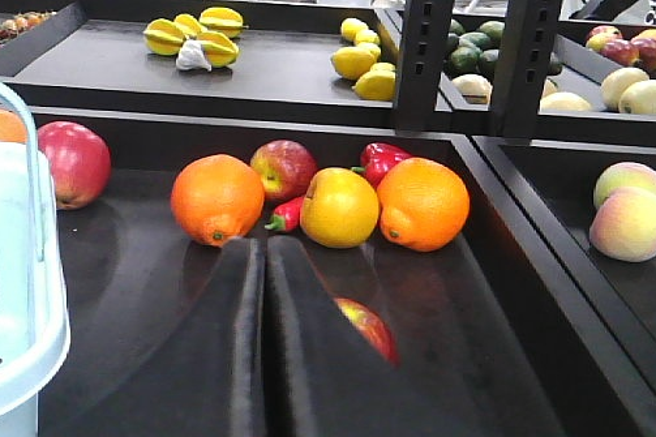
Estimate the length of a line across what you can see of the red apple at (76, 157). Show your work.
True size ≈ 9.3 cm
Endpoints: (66, 122), (90, 203)
Size in pixels = √((90 - 66)² + (203 - 122)²) = 84 px
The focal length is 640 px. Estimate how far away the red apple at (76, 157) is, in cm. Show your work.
Depth = focal length × true size / size in pixels = 640 × 9.3 / 84 = 70.9 cm
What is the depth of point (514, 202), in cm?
65.7
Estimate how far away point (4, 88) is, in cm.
35.2
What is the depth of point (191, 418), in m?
0.064
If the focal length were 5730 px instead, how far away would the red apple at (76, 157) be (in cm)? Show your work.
Depth = focal length × true size / size in pixels = 5730 × 9.3 / 84 = 634.4 cm
